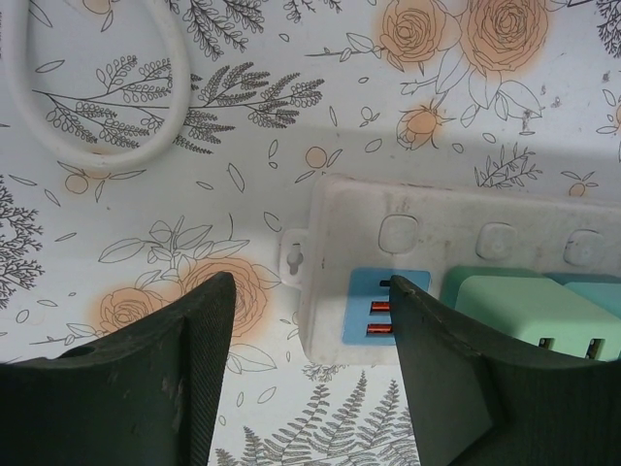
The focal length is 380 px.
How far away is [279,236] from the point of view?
172 mm

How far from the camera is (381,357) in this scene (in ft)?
0.529

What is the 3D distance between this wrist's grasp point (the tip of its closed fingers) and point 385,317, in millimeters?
35

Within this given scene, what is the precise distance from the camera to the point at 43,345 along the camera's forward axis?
170 mm

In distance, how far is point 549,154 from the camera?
0.180 meters

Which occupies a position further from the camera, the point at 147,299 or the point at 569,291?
the point at 147,299

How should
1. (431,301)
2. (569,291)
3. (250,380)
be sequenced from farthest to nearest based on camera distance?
1. (250,380)
2. (569,291)
3. (431,301)

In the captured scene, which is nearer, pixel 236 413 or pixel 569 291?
pixel 569 291

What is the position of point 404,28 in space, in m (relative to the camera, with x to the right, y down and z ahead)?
(0.040, -0.084, 0.155)

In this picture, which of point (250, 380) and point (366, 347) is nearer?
point (366, 347)

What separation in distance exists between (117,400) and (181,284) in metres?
0.114

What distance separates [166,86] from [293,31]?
0.055 m

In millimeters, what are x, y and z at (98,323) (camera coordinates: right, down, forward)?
(-94, 41, 171)

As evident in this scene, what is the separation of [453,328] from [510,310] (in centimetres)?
4.1

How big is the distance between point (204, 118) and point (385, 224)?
8.4 cm

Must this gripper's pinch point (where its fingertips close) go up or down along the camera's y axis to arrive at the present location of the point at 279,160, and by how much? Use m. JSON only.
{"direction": "up", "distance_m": 0.050}

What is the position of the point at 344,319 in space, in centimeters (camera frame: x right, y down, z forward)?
(1.5, 3.5, 15.3)

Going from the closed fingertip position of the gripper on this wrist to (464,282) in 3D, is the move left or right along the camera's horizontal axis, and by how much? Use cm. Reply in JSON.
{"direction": "right", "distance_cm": 5.7}

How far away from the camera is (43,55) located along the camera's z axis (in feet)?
0.458

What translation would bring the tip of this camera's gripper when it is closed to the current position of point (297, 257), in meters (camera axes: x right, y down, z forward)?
(-0.006, -0.008, 0.027)

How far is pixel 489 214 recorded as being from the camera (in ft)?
0.489

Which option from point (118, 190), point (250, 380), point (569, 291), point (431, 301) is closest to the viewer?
point (431, 301)

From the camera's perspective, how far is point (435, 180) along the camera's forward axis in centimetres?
17.5

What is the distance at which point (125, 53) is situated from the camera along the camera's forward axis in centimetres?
14.3

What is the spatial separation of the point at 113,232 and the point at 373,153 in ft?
0.384

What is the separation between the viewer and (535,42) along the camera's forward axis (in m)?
0.164
